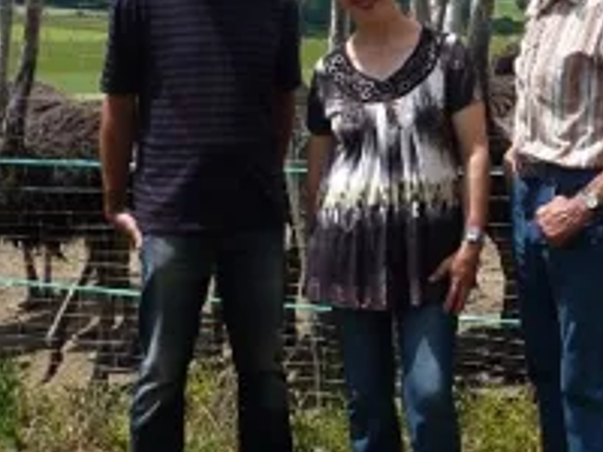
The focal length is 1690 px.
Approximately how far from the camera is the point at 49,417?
702cm

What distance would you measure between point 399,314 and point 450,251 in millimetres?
259

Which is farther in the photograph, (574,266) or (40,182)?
(40,182)

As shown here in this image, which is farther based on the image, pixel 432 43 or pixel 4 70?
pixel 4 70

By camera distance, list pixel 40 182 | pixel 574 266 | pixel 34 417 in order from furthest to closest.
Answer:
pixel 40 182 > pixel 34 417 > pixel 574 266

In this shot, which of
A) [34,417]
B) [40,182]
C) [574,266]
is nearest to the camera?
[574,266]

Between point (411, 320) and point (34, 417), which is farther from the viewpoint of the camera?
point (34, 417)

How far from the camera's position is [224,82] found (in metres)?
5.21

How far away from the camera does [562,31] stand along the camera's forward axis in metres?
4.74

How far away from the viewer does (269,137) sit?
5351mm

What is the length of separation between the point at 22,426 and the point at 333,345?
4.26 ft

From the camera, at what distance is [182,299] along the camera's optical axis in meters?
5.38

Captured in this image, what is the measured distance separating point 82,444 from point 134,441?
1.30 meters

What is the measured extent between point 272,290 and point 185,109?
67 cm

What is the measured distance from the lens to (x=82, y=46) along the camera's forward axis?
1863 cm

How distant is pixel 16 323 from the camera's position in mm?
10716

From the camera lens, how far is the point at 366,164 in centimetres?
501

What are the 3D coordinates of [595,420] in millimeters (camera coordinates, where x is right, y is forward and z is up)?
(857, 4907, -571)

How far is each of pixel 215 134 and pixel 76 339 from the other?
455 cm

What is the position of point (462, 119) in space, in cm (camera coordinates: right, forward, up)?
(47, 499, 32)

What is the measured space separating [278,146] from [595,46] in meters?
1.20

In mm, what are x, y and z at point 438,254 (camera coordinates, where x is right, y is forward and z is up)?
(403, 4993, -85)

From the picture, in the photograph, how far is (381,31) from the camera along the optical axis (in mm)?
5076
